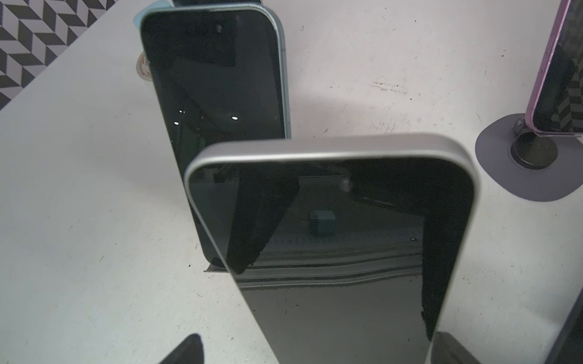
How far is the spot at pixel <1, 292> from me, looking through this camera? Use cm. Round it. Somewhere near 27 cm.
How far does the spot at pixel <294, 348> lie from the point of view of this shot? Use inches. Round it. It's about 5 in away.
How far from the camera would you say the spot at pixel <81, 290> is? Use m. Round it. Its depth is about 0.25 m.
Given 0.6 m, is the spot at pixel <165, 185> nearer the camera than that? Yes
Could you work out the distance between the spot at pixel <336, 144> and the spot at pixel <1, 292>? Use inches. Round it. roughly 15 in
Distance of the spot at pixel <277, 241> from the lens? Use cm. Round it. Approximately 8 cm.
